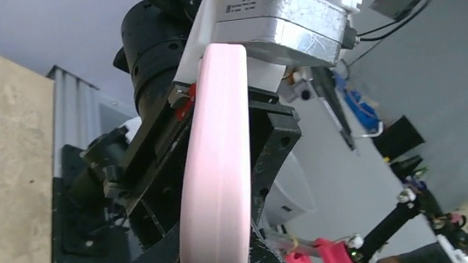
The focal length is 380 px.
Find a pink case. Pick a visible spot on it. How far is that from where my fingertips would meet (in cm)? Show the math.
Where the fingertips would meet: pixel (217, 216), depth ~ 14.8 cm
Pink case: pixel (215, 194), depth ~ 6.7 cm
Ahead = object depth - fingertip depth = 6.7 - 14.8 = -8.1 cm
Right of the fingertips ~ 0.4 cm
Down from the fingertips ~ -1.7 cm
Total distance = sqrt(ahead**2 + right**2 + down**2) = sqrt((-8.1)**2 + 0.4**2 + (-1.7)**2) = 8.3 cm
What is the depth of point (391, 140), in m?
2.653
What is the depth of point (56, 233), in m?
0.520
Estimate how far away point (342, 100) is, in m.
2.966
